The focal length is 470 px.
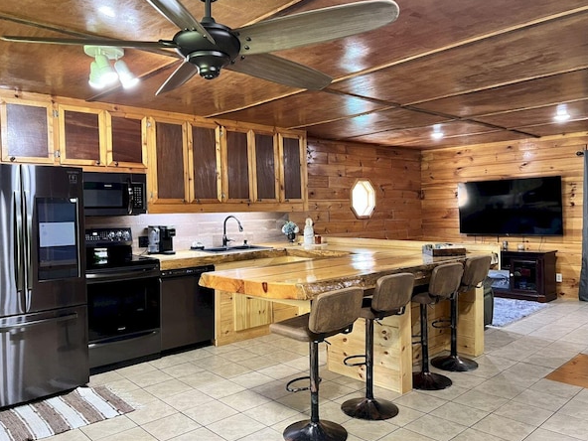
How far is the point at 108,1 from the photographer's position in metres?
2.17

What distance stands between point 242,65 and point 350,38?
77 cm

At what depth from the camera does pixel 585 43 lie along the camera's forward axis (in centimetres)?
288

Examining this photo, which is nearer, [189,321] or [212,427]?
[212,427]

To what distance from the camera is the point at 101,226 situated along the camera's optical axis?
446 centimetres

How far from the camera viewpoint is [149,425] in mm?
2970

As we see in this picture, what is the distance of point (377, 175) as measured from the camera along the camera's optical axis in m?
7.34

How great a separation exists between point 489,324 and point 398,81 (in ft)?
9.89

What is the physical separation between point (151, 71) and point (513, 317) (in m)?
4.75

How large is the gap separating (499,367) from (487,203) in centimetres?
385

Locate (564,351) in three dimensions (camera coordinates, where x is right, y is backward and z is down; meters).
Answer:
(2.46, -4.27, 1.19)

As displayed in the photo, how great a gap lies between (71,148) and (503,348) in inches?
169

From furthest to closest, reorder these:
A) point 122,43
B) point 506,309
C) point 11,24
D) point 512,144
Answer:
point 512,144 > point 506,309 > point 11,24 > point 122,43

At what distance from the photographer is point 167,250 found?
470cm

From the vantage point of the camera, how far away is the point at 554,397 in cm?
327

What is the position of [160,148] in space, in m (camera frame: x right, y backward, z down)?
(-1.31, -4.59, -0.71)

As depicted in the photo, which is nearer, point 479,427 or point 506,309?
point 479,427

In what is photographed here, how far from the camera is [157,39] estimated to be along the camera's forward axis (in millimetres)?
2663

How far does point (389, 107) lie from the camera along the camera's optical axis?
4585mm

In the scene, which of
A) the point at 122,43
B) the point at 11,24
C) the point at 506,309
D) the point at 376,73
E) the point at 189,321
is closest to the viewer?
the point at 122,43

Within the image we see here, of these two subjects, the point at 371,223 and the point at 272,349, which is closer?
the point at 272,349

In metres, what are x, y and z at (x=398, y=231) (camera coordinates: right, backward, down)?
(1.71, -7.65, 0.19)

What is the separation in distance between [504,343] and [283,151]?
3.16 meters
